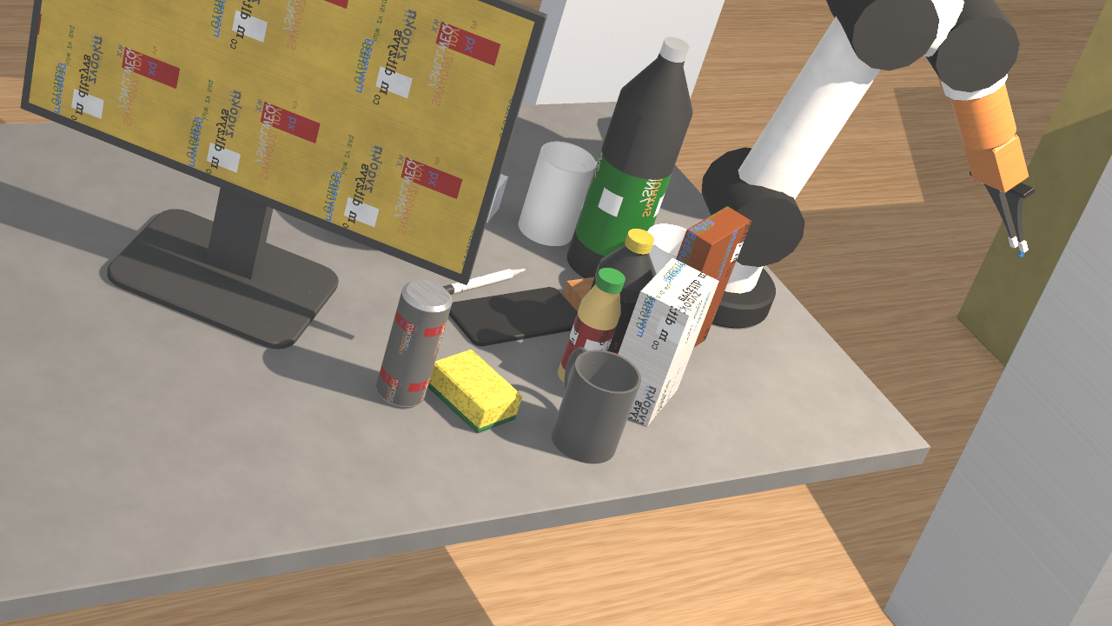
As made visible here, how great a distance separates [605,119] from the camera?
267.4cm

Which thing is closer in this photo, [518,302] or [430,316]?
[430,316]

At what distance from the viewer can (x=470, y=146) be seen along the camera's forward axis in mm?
1963

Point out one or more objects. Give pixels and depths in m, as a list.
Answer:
- bottle [634,159]: 2.236 m

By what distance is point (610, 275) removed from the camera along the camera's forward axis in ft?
6.861

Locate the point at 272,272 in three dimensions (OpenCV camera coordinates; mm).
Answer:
(-315, -45, 2157)

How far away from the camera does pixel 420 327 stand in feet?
6.486

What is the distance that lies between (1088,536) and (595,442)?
3.231 ft

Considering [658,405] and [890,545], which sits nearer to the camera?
[658,405]

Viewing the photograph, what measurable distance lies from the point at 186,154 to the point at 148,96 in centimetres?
7.2

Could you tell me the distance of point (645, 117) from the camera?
220.6cm

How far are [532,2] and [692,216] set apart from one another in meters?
2.114

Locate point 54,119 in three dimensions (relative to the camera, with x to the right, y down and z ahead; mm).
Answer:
(-541, -208, 2090)

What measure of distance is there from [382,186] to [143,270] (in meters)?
0.290

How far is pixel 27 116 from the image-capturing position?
3.579 metres

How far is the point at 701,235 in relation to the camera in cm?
214.5

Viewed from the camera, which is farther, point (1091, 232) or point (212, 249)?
point (1091, 232)

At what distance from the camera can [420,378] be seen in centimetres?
202.0
